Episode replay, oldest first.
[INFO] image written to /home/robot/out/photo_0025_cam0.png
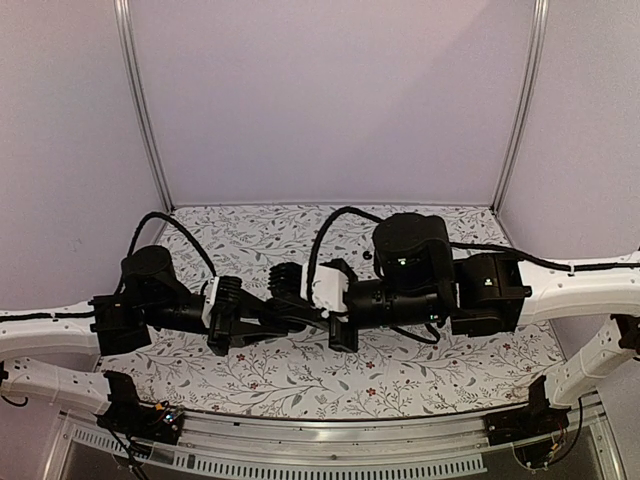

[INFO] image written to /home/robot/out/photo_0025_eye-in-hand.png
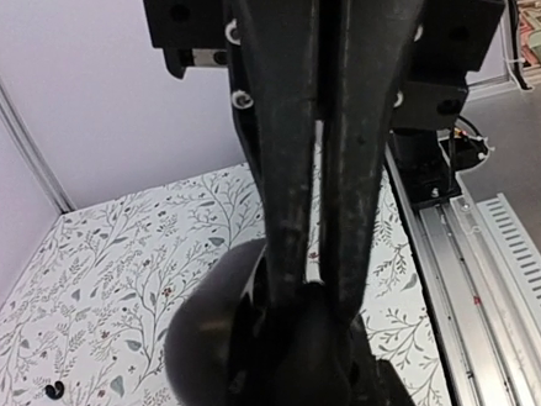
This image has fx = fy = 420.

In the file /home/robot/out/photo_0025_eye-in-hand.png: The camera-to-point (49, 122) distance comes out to 828mm.
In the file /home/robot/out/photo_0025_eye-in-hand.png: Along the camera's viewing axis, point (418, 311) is 393mm out.
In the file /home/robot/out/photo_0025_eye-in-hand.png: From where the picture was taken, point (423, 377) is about 336mm away.
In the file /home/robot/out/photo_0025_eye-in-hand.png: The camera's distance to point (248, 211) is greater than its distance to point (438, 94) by 529mm.
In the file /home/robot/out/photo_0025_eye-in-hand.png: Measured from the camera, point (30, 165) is 863mm away.
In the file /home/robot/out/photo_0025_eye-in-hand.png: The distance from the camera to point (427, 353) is 353mm.
